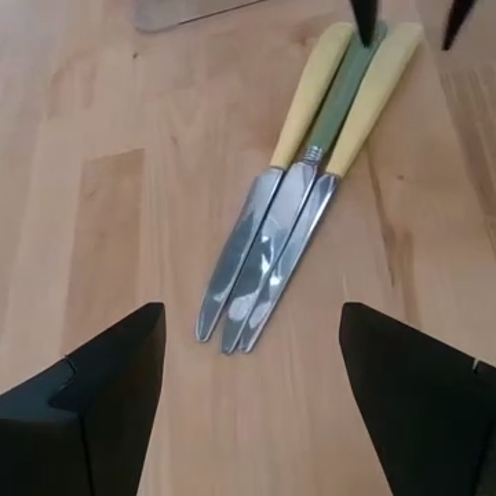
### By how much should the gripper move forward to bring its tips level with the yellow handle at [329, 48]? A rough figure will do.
~22 centimetres.

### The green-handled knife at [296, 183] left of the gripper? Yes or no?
No.

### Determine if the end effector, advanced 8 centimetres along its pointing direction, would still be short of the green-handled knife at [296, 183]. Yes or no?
Yes.

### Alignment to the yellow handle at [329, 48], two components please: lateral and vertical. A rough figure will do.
Right by 6 centimetres and up by 8 centimetres.

